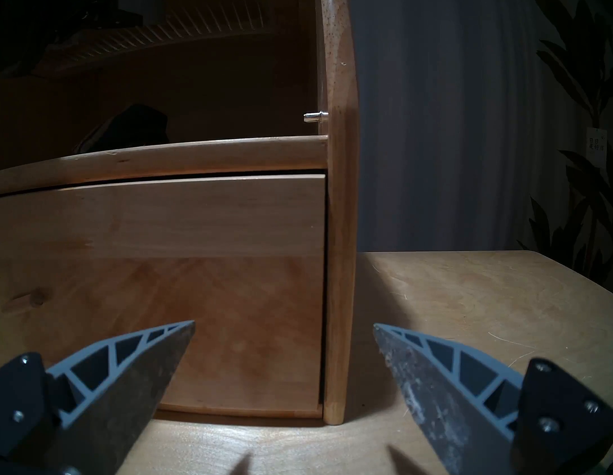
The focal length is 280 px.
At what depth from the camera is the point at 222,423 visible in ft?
0.53

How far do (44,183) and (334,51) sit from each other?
0.525ft

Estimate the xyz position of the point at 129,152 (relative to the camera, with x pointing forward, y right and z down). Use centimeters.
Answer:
(11.7, -8.2, -4.1)

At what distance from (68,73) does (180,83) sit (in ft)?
0.57

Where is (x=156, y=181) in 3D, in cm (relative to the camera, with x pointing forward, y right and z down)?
(11.9, -6.8, -2.6)

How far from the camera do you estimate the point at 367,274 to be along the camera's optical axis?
394mm

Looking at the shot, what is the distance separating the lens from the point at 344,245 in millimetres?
131

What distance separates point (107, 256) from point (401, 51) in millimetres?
1129

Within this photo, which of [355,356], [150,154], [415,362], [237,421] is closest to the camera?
[415,362]

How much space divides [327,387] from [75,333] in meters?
0.16

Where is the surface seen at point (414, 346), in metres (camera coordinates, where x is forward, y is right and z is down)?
(0.084, 0.035, 0.034)

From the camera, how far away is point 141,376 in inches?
2.73

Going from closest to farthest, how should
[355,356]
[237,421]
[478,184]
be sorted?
[237,421] < [355,356] < [478,184]

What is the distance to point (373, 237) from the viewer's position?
3.536 feet

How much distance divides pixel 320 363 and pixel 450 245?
3.682 feet

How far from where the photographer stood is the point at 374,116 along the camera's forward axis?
0.97 meters

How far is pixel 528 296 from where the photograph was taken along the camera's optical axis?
32.4 centimetres

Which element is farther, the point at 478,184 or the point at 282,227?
the point at 478,184

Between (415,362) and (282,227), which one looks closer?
(415,362)

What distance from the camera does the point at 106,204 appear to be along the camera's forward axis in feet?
0.39

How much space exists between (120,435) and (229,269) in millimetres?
83

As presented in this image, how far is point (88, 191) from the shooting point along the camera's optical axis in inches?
4.61
